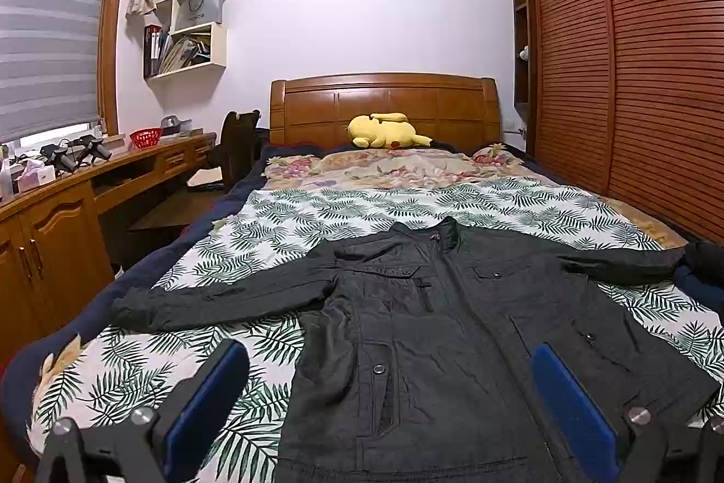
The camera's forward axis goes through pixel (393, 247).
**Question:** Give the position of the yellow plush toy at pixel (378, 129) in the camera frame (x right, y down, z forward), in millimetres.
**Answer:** -82, -658, 1827

